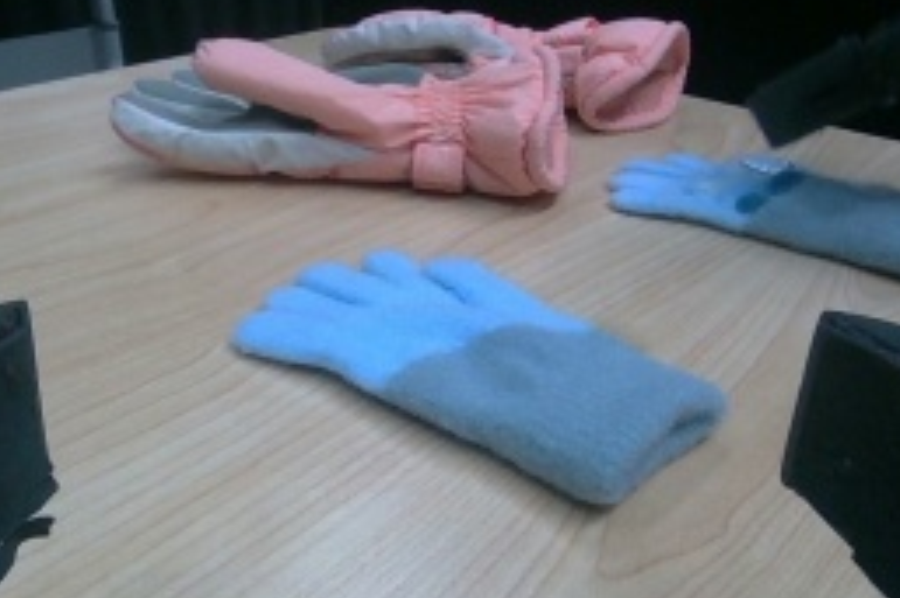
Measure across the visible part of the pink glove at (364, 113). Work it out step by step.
Actual span ≈ 19.6 cm
Edge pixels: (113, 113), (562, 113)
Span in the image = 562 - 113 = 449 px
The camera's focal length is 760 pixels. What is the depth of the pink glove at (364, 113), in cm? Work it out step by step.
Distance from the camera = focal length · actual span / span in the image = 760 · 19.6 / 449 = 33.2 cm
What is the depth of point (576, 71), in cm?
40.4
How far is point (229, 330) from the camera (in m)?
0.24
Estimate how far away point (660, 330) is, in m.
0.24
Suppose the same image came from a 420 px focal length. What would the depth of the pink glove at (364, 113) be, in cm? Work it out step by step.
Distance from the camera = focal length · actual span / span in the image = 420 · 19.6 / 449 = 18.3 cm
